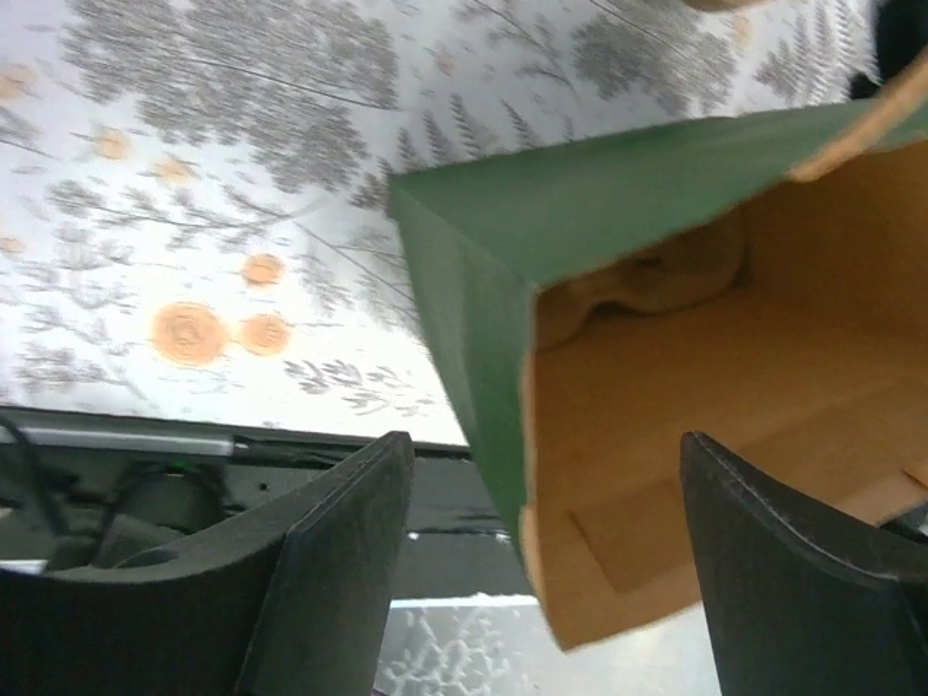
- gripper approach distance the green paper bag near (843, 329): 0.127 m
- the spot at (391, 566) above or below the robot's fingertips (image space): Below
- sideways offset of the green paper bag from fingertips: Right 0.144 m
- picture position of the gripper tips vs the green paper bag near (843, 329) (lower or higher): Lower
